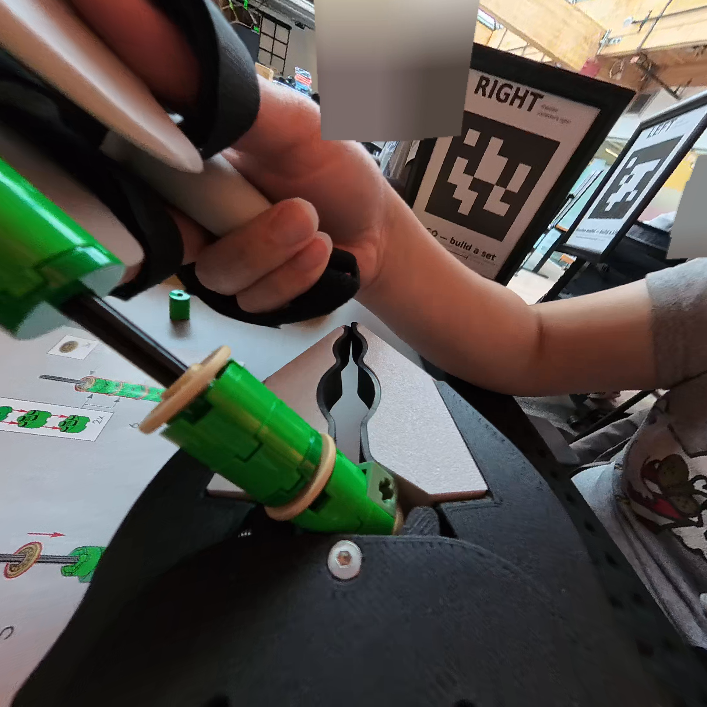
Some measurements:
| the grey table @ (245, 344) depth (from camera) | 27 cm. |
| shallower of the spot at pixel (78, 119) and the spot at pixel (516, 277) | The spot at pixel (78, 119). |
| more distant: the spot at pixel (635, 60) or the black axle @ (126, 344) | The spot at pixel (635, 60). |
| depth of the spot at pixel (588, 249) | 69 cm. |
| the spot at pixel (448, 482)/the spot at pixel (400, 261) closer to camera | The spot at pixel (448, 482). |
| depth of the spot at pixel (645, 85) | 490 cm. |
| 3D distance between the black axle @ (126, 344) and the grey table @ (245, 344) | 23 cm. |
